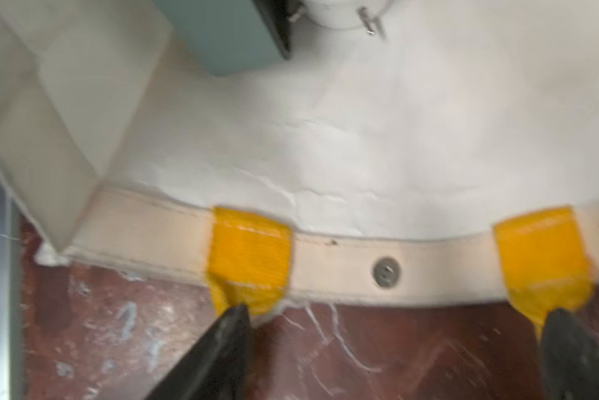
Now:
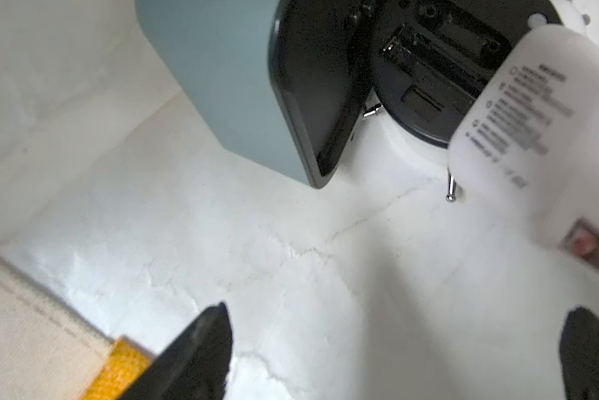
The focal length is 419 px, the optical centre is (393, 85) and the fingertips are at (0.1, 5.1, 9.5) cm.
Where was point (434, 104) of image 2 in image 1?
out of view
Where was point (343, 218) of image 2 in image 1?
[311, 95]
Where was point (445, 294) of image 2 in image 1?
[398, 99]
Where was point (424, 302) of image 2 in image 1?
[389, 111]
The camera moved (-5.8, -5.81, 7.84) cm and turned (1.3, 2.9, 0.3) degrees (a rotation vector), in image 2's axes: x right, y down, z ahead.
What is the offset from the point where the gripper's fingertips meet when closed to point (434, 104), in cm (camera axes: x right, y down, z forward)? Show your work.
Same point in image 1: out of view, so can't triangulate
Estimated depth ≈ 16.1 cm
Right of the camera = (x - centre x) × depth / focal length = (434 - 393) × 16.1 / 419 = 1.6 cm
Down from the camera = (y - centre y) × depth / focal length = (104 - 85) × 16.1 / 419 = 0.7 cm
From the fingertips = (right, down, depth) - fingertips = (1.6, 0.7, 16.1) - (0.1, 5.1, 9.5) = (1.5, -4.4, 6.6) cm
Between the fingers? no
